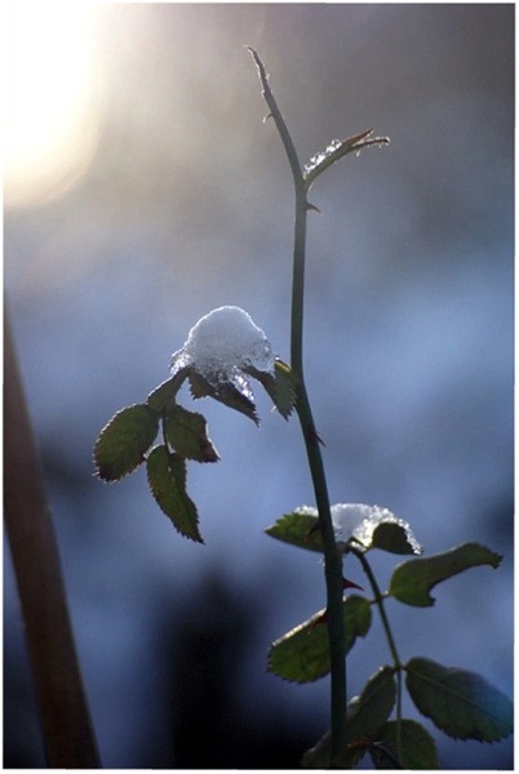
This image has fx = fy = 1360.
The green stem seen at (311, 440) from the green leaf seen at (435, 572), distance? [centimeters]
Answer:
10.2
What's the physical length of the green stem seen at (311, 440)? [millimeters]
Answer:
146
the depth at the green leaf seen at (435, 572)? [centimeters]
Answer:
35.9
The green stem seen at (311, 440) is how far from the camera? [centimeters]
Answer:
27.2
